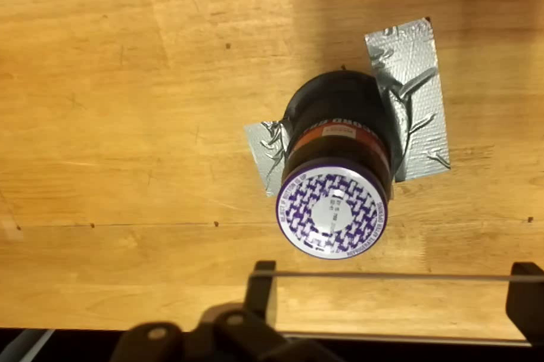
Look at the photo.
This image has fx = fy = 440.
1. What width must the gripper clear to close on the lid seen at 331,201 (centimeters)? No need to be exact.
6
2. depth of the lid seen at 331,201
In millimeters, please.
256
